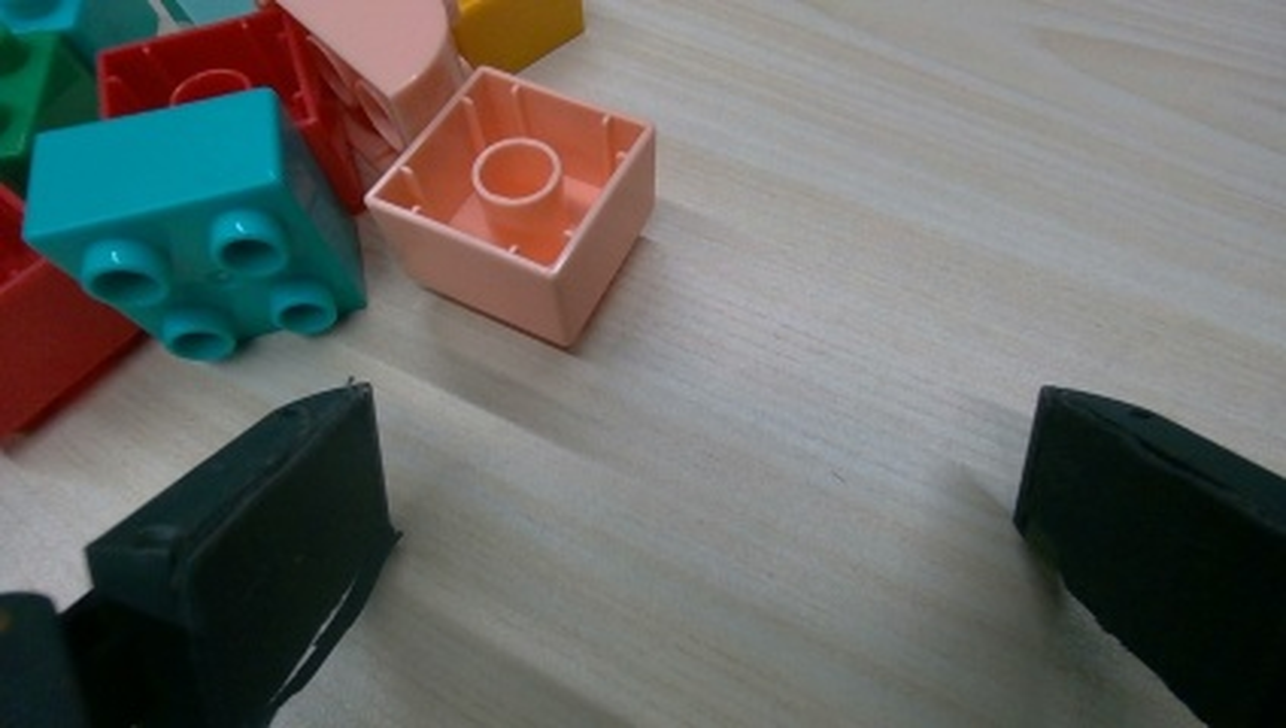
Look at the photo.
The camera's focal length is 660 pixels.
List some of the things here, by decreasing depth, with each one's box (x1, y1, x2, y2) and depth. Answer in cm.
- red toy block: [97, 6, 364, 212], 11.3 cm
- red toy block: [0, 185, 140, 437], 9.6 cm
- pink toy block: [276, 0, 464, 170], 9.6 cm
- pink toy block: [367, 67, 655, 346], 9.5 cm
- teal toy block: [24, 88, 367, 361], 8.7 cm

